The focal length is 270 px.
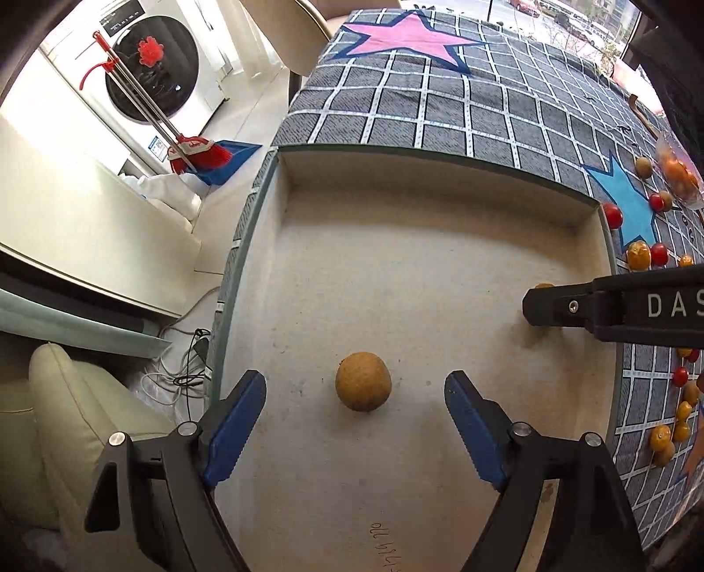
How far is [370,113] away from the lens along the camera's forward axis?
18.4 centimetres

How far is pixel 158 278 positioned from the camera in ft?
2.09

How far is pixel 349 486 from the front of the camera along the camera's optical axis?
120 millimetres

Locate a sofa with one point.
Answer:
[66, 418]

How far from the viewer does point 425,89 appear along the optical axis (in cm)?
18.2

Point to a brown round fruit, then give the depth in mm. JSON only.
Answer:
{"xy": [363, 382], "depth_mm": 111}

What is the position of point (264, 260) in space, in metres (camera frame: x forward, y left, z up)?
(0.146, 0.051, 0.022)

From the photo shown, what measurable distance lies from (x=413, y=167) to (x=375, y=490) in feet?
0.59

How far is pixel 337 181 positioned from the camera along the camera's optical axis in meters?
0.16

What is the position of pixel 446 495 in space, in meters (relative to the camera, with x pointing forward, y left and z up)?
(0.114, -0.050, -0.107)

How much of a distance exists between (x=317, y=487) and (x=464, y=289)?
0.14 metres

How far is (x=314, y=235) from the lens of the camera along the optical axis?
157 mm

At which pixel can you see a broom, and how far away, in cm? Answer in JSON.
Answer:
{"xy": [198, 152], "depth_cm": 69.0}

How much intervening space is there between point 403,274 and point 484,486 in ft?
0.43

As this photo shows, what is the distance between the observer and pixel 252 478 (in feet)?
0.41

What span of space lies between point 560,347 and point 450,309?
0.253ft

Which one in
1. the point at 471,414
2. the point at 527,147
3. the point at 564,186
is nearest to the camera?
the point at 471,414

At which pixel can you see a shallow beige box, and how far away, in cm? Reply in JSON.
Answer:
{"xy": [396, 247], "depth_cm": 15.0}

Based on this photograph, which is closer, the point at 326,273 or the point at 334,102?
the point at 326,273

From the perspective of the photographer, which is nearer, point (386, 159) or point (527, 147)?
point (386, 159)

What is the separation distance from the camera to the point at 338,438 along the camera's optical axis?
12.7 cm
